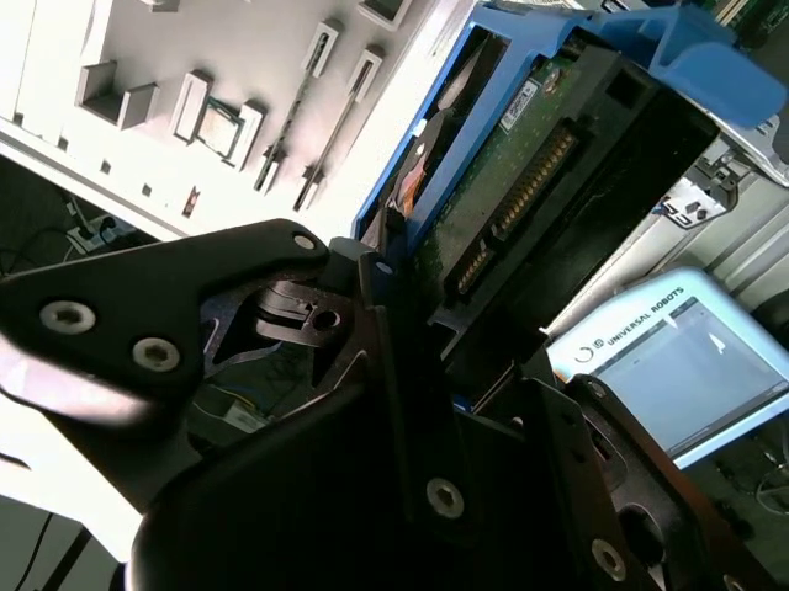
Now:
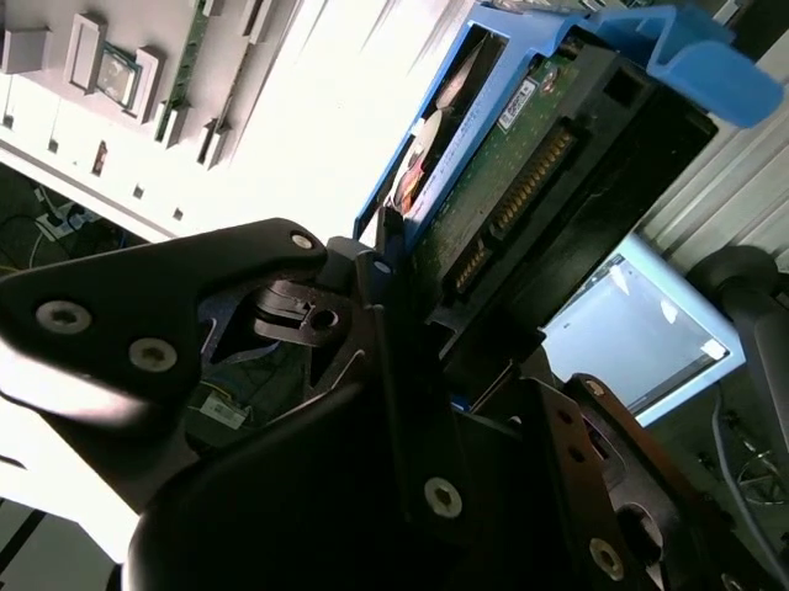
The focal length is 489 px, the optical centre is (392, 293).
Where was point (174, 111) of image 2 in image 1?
[275, 162]
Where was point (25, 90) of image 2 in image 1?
[129, 140]
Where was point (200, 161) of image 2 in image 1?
[295, 209]
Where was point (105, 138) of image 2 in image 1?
[197, 182]
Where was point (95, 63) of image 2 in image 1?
[199, 117]
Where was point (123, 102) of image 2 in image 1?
[223, 153]
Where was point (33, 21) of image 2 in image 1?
[144, 79]
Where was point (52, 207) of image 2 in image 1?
[84, 221]
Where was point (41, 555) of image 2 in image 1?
[92, 570]
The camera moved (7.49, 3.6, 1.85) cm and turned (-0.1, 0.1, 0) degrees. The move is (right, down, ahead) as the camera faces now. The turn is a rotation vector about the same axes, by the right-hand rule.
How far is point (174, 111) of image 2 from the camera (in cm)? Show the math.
Match in image 1: (275, 162)
Lens distortion: small
With the camera's turn undone = (275, 162) rotated by (0.1, -0.1, 0) degrees = (274, 161)
Parallax in x = 274 − 174 = 100 px
Pixels from centre = 274 − 392 = -118 px
Depth = (focal length × move right − pixels from centre × move ahead) / parallax = (489 × 7.49 − (-118) × 1.85) / 100 = (3662.61 − (-218.3)) / 100 = 3880.91 / 100 = 38.8 cm
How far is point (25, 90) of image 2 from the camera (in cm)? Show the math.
Match in image 1: (129, 140)
Lens distortion: small
With the camera's turn undone = (129, 140) rotated by (0.1, -0.1, 0) degrees = (128, 139)
Parallax in x = 128 − 25 = 103 px
Pixels from centre = 128 − 392 = -264 px
Depth = (focal length × move right − pixels from centre × move ahead) / parallax = (489 × 7.49 − (-264) × 1.85) / 103 = (3662.61 − (-488.4)) / 103 = 4151.01 / 103 = 40.3 cm
